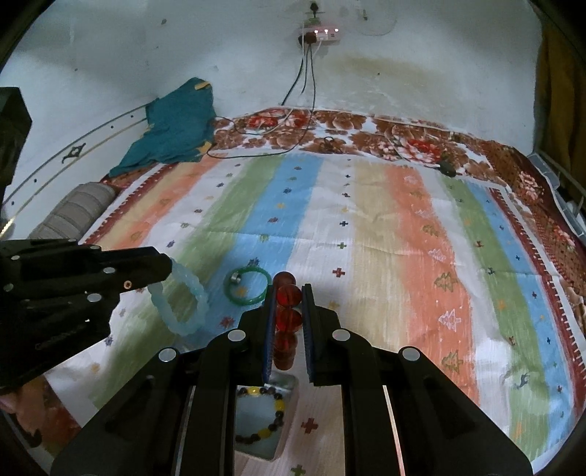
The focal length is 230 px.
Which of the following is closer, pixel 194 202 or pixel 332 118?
pixel 194 202

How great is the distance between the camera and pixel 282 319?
0.365ft

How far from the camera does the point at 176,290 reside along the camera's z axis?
328mm

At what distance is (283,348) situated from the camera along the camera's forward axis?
4.41 inches

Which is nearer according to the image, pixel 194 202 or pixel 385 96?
pixel 194 202

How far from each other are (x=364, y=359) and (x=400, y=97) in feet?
3.34

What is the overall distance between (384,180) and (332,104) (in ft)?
1.70

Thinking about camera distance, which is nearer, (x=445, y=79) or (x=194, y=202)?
(x=194, y=202)

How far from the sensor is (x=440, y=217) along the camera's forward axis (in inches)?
17.14

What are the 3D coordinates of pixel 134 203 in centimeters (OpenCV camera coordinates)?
(-47.5, -10.7, 55.1)

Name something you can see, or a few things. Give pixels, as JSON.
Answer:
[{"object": "pale blue bead bracelet", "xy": [182, 300]}, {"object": "dark-and-yellow bead bracelet", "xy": [273, 413]}, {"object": "power strip", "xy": [322, 33]}]

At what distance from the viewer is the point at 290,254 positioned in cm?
38.2

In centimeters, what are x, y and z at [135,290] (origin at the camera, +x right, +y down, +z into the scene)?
(-28.0, 9.1, 32.3)

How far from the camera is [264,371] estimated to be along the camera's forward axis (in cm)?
6.6

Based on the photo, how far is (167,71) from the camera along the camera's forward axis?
83.7 cm

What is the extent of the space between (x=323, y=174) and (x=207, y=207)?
0.31m

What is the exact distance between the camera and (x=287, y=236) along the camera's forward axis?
416mm

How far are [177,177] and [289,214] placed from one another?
0.43 meters
